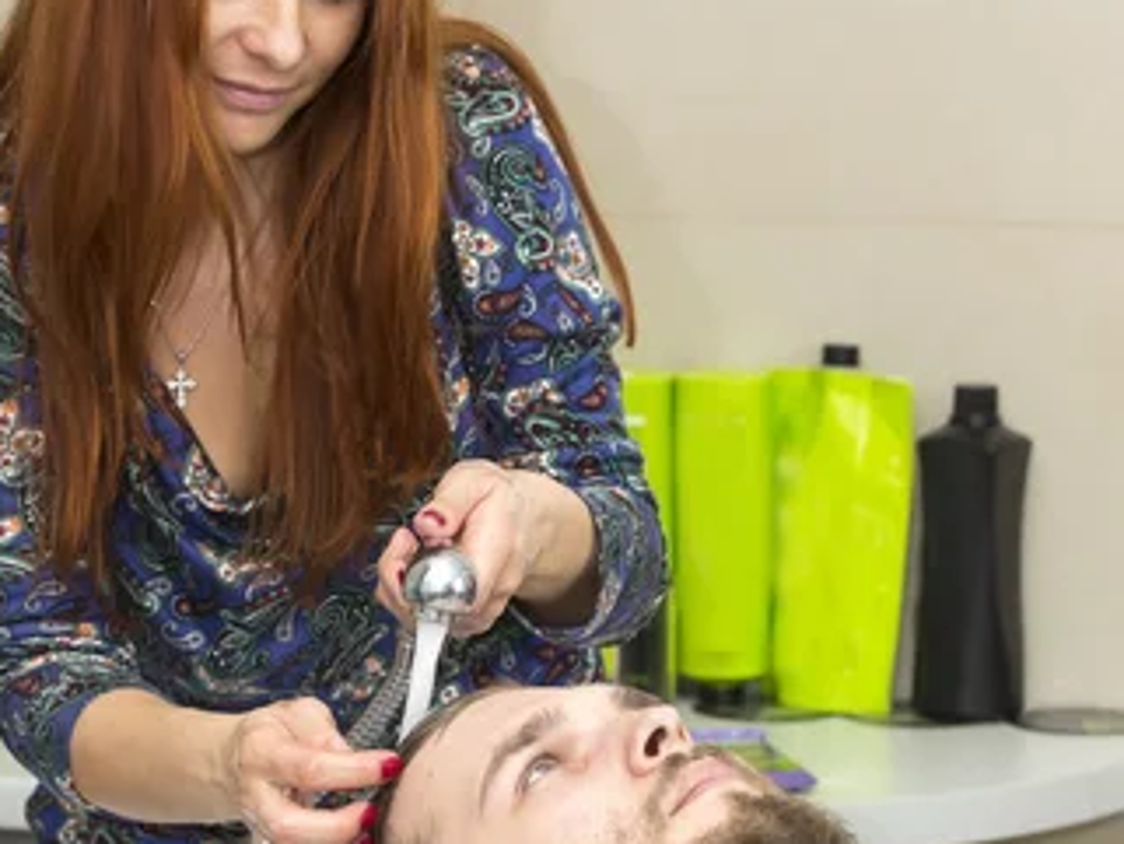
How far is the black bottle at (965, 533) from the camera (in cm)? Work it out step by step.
Edges: (975, 384), (967, 723)
Real size ≈ 28.9 cm
Size in the image = √((975 - 967)² + (723 - 384)²) = 339 px
Focal length ≈ 2980 px
Distance from the camera = focal length × real size / size in the image = 2980 × 28.9 / 339 = 254.0 cm
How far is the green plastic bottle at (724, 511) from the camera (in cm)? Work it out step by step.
Edges: (724, 372), (724, 689)
Real size ≈ 27.0 cm
Size in the image = 689 - 372 = 317 px
Distance from the camera = focal length × real size / size in the image = 2980 × 27.0 / 317 = 253.8 cm
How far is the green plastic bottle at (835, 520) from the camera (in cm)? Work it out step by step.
Edges: (842, 367), (842, 716)
Real size ≈ 30.0 cm
Size in the image = 716 - 367 = 349 px
Distance from the camera = focal length × real size / size in the image = 2980 × 30.0 / 349 = 256.2 cm
